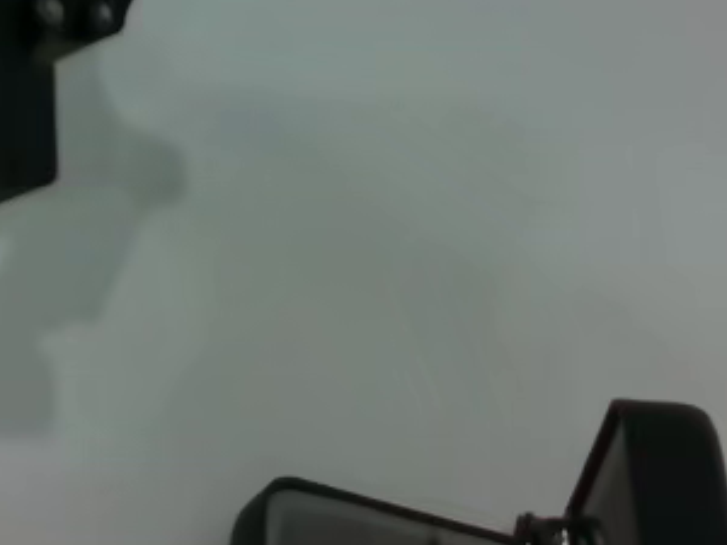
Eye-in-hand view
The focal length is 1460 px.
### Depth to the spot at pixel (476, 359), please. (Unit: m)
0.387

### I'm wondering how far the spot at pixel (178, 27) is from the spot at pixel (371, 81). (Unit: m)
0.062

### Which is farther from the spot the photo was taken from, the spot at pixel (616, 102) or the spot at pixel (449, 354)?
spot at pixel (616, 102)

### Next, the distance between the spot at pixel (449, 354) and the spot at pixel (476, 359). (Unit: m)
0.008

